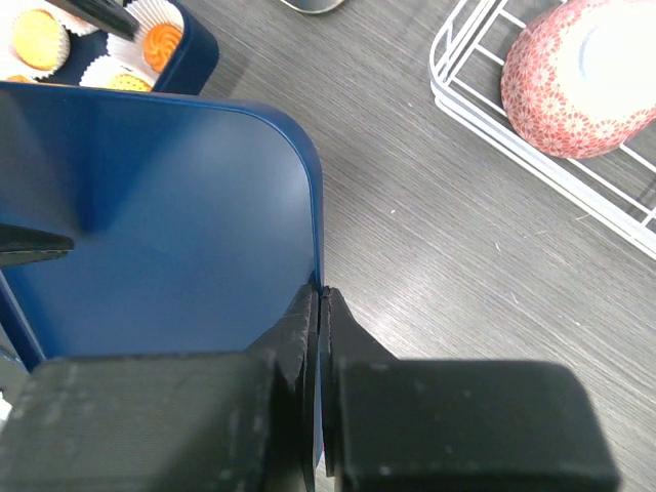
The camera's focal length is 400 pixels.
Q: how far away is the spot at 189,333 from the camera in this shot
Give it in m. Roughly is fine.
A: 0.19 metres or so.
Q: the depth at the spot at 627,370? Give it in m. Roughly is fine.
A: It's about 0.35 metres away.
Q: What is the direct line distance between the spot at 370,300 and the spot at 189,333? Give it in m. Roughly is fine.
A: Roughly 0.21 metres in a straight line.
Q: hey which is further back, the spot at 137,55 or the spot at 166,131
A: The spot at 137,55 is more distant.
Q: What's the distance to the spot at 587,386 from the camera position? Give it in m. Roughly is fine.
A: I'd estimate 0.35 metres.
